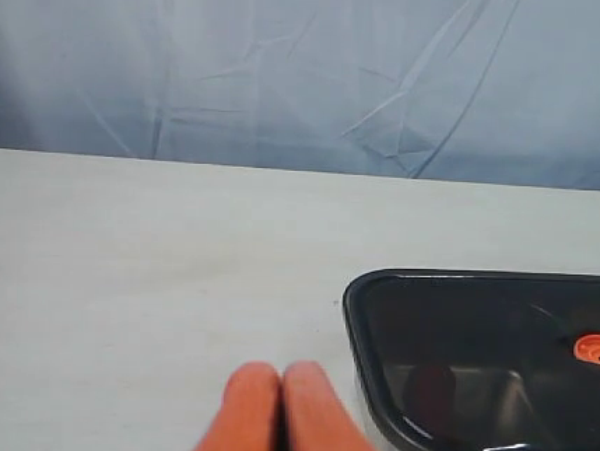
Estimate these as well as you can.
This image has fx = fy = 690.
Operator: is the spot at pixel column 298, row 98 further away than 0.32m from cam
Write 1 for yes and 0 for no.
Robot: 1
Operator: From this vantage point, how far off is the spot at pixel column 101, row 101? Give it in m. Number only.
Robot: 0.734
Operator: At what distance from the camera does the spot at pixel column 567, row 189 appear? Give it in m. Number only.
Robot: 0.723
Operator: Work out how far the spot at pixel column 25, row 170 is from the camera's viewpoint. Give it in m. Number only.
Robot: 0.641
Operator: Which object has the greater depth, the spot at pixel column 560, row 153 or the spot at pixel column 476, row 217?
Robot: spot at pixel column 560, row 153
